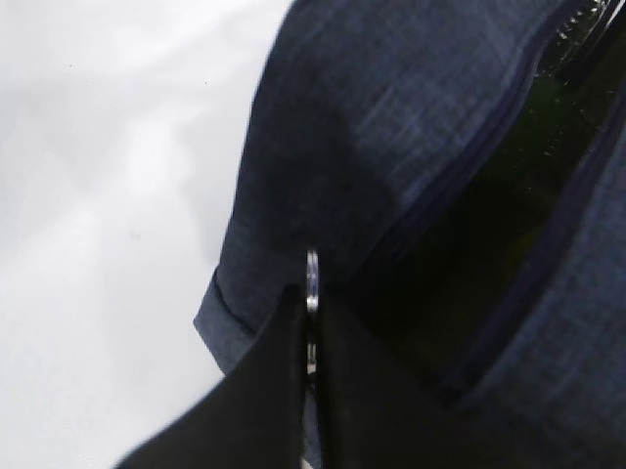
what depth is the surface at [48, 412] at
Answer in centimetres. Use a full sentence.
Answer:
The camera sees the surface at [48, 412] at a depth of 25 cm.
Looking at this photo, what's the depth of the surface at [269, 361]? Answer in centimetres. Use a full sentence.
Answer:
The surface at [269, 361] sits 8 cm from the camera.
Check which of the surface at [37, 295] and the surface at [111, 432] is farther from the camera. Use a full sentence.
Answer:
Of the two, the surface at [37, 295] and the surface at [111, 432], the farther is the surface at [37, 295].
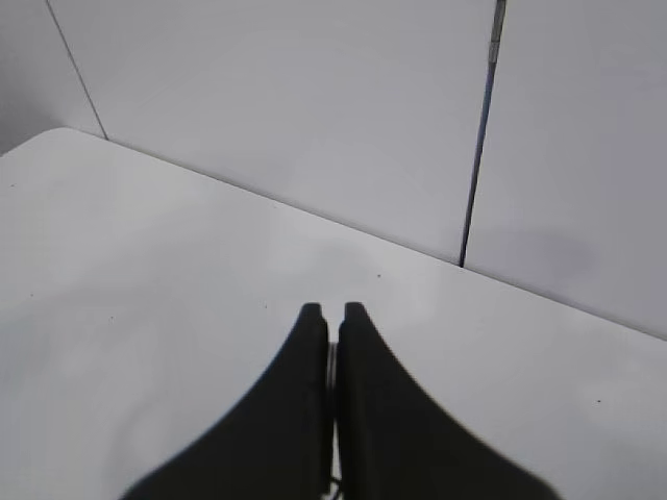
what depth is the surface at [47, 138] at
Answer in centimetres. Use a full sentence.
Answer:
The camera sees the surface at [47, 138] at a depth of 59 cm.
Looking at this photo, what's the depth of the surface at [74, 140]? Answer in centimetres. Use a full sentence.
Answer:
The surface at [74, 140] sits 58 cm from the camera.
Check which of the surface at [346, 34] and the surface at [282, 129] is farther from the camera. Use a full sentence.
Answer:
Of the two, the surface at [346, 34] and the surface at [282, 129], the farther is the surface at [282, 129].
